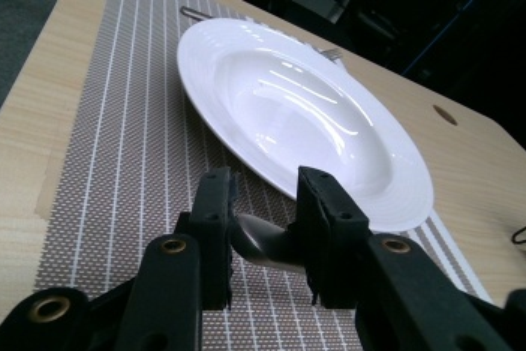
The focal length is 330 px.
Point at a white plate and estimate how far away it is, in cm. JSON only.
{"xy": [285, 108], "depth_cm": 28.1}
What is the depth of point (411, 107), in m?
0.473
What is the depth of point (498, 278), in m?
0.272
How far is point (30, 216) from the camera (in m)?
0.134
